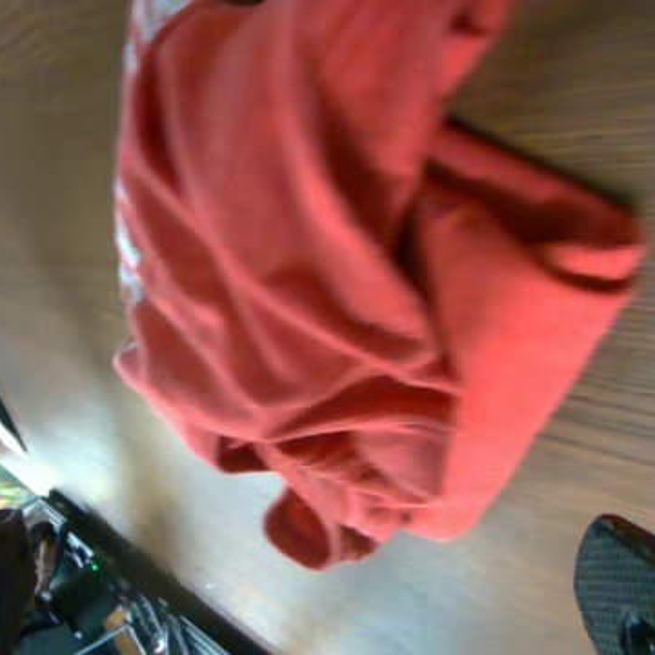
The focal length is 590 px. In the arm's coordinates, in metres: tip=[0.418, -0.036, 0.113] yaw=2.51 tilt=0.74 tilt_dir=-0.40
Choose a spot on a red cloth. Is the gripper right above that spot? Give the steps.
Red cloth: pixel (377, 275)
Going straight down, the gripper lands at: (553, 303)
Offset right in the picture ≈ -0.037 m
Offset up in the picture ≈ 0.008 m
Picture right, in the arm's axes = (cos(yaw), sin(yaw)) = (cos(2.51), sin(2.51)) = (-0.807, 0.590)
Picture up, in the arm's axes = (-sin(yaw), cos(yaw)) = (-0.590, -0.807)
Move = offset right × picture right + offset up × picture up = -0.037 × (-0.807, 0.590) + 0.008 × (-0.590, -0.807) = (0.025, -0.028) m
Target = tip + move = (0.418, -0.036) + (0.025, -0.028) = (0.443, -0.064) m
Distance to move = √(0.025² + (-0.028)²) = 0.038 m
Lined up (within 0.02 m)? 0.038 ≥ 0.02, so no
